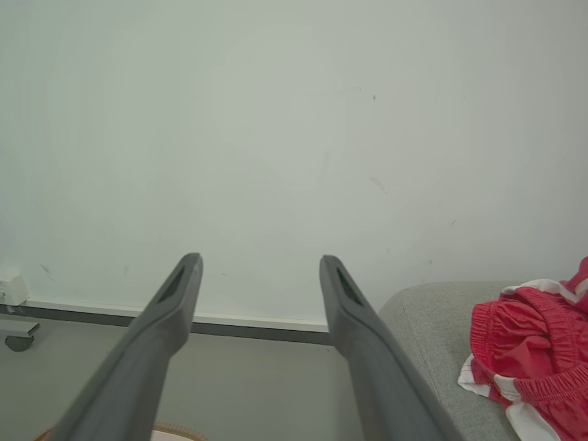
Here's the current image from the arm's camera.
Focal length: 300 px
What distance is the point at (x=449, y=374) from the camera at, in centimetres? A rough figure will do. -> 30 centimetres.
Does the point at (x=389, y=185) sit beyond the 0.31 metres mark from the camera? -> Yes.
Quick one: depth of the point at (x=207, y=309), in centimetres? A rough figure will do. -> 79 centimetres.
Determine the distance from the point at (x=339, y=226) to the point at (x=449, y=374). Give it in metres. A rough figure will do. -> 0.40 metres.
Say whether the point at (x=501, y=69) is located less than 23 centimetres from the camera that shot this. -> No.
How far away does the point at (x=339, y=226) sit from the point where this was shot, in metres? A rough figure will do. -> 0.68 metres.
